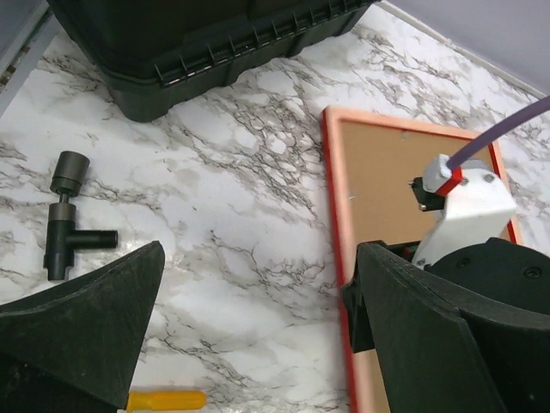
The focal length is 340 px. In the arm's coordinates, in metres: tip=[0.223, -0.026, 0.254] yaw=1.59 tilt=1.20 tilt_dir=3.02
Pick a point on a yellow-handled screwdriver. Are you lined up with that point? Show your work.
Yellow-handled screwdriver: at (186, 399)
Where the gripper would land if it went straight down: (198, 289)
Error right in the image ≈ -0.008 m
Error up in the image ≈ -0.107 m
Image right, in the arm's axes = (cos(yaw), sin(yaw)) = (cos(1.59), sin(1.59)) = (-0.019, 1.000)
Image up, in the arm's axes = (-sin(yaw), cos(yaw)) = (-1.000, -0.019)
Move = error right · image right + error up · image up = -0.008 · (-0.019, 1.000) + (-0.107) · (-1.000, -0.019) = (0.107, -0.006) m
New position = tip + move = (0.223, -0.026) + (0.107, -0.006) = (0.330, -0.032) m
Length of the move = √(0.107² + (-0.006)²) = 0.107 m
Lined up (within 0.02 m)? 0.107 ≥ 0.02, so no
